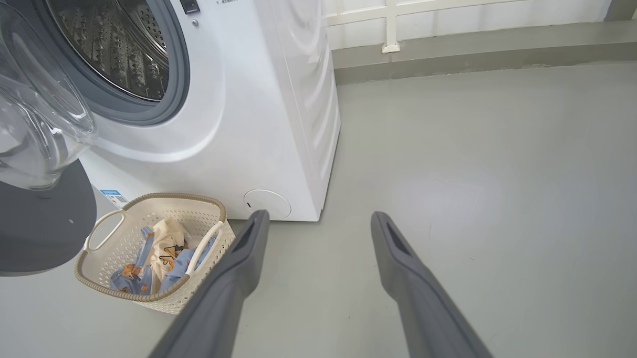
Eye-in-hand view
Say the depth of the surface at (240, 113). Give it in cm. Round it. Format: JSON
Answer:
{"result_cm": 39}
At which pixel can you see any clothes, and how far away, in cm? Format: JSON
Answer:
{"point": [165, 244], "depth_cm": 49}
